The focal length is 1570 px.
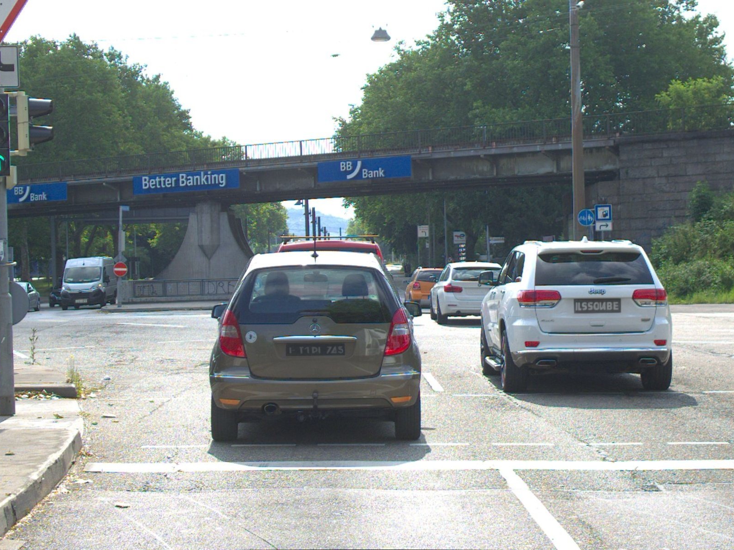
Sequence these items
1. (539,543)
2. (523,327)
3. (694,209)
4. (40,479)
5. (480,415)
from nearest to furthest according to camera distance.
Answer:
(539,543) → (40,479) → (480,415) → (523,327) → (694,209)

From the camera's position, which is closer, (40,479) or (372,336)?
(40,479)

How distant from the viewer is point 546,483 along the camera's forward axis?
10.1m

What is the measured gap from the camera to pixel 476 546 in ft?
26.7

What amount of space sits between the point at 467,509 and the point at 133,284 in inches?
2290

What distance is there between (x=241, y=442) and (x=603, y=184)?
54750mm

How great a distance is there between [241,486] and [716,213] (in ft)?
158

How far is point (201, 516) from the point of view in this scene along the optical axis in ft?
29.0

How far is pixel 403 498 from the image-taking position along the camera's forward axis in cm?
953

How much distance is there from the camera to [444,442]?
12.4 m

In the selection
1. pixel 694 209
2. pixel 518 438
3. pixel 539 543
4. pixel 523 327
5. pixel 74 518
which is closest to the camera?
pixel 539 543

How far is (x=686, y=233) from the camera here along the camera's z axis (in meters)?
57.3

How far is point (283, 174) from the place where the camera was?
7478 cm

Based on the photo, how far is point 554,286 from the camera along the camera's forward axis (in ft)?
58.3

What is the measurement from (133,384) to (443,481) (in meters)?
8.80

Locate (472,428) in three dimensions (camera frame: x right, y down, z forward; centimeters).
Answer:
(90, 130, 1341)

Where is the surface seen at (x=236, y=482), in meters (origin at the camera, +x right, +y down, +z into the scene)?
(-0.84, 1.33, 10.14)

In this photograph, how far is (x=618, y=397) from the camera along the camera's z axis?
16346mm

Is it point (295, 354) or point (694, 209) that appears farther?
point (694, 209)

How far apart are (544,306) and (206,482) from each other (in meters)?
8.29

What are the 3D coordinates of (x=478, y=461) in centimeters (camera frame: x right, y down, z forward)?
(79, 132, 1121)

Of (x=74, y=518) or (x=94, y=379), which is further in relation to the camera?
(x=94, y=379)

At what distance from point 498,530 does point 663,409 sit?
7.00 metres
